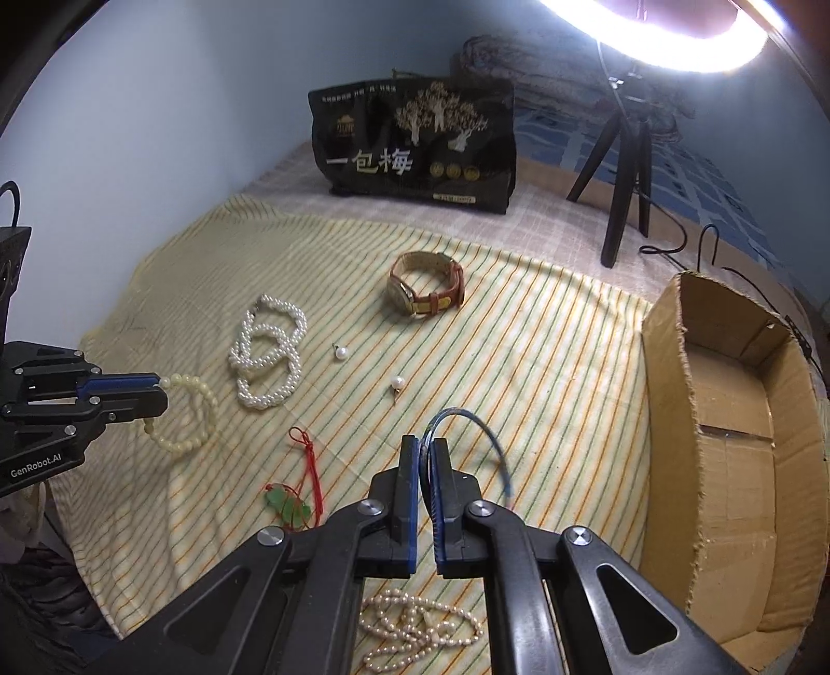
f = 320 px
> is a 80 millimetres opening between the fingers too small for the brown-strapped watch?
No.
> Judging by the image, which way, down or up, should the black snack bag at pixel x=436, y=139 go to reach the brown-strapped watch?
Down.
